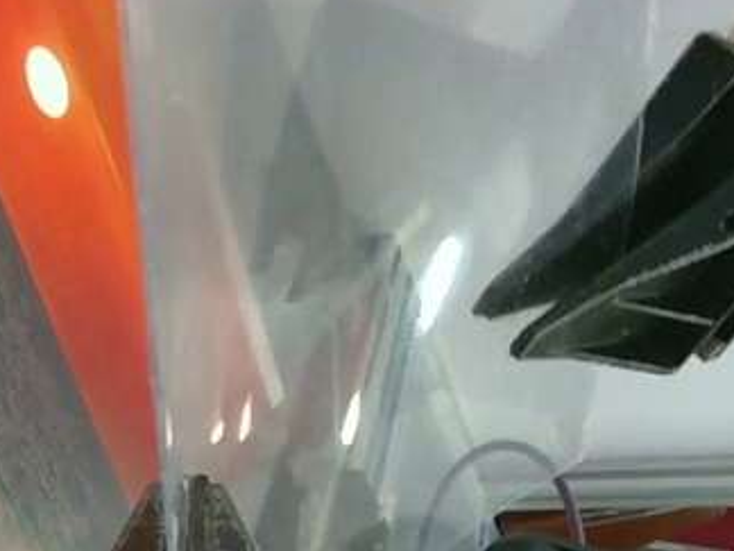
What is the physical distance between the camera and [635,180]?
34.8 cm

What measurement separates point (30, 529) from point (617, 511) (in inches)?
27.59

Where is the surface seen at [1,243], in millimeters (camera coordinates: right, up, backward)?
(-127, 12, -327)

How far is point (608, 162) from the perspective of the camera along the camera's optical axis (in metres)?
0.342

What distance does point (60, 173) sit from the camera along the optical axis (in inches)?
14.39

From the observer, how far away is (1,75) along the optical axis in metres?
0.340

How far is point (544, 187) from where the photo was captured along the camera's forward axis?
32.8 centimetres

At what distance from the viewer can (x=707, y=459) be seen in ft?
2.823

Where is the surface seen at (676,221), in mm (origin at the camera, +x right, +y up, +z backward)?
(97, 16, -341)

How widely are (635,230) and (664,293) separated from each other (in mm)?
24

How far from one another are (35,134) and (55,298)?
0.199ft

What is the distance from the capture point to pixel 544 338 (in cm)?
33.1

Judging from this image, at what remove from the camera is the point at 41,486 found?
13.03 inches

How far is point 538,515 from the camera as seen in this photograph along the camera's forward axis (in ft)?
2.955

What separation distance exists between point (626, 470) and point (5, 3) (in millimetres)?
691

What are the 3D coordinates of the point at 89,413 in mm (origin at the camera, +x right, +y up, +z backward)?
(-106, -53, -363)
